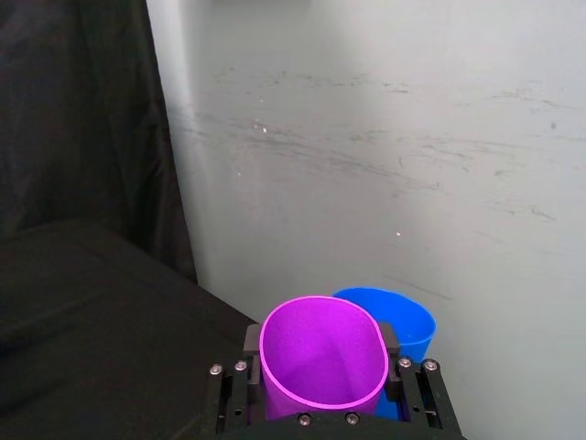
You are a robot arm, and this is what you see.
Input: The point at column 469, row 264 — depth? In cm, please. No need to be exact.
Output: 57 centimeters
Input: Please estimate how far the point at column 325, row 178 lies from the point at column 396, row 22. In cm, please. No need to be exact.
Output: 28 centimeters
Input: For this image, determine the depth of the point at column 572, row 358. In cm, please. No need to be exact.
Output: 51 centimeters
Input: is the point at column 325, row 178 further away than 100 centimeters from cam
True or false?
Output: false
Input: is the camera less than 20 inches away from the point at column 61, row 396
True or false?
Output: true
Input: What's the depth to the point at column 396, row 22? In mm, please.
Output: 525 millimeters
